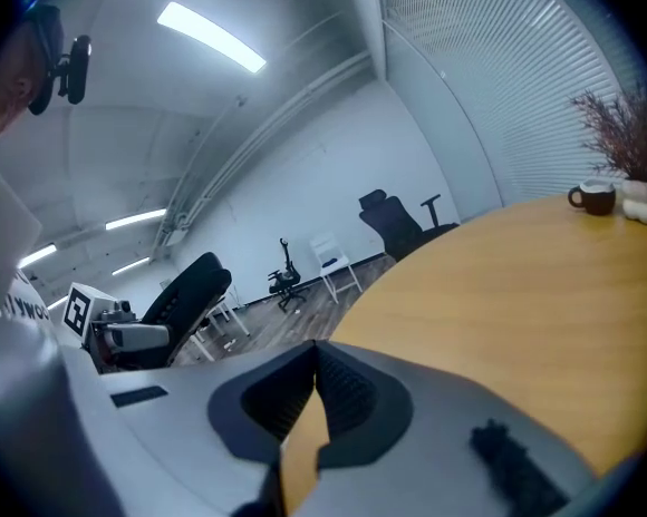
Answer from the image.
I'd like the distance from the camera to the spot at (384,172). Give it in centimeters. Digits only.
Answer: 228.0
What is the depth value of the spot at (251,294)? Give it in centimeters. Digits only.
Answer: 400.4
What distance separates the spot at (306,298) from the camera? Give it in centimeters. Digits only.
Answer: 281.3
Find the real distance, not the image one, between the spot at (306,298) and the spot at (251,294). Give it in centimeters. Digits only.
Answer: 195.4
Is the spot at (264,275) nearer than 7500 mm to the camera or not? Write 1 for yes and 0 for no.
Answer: 1
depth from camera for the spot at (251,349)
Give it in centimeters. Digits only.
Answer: 201.9
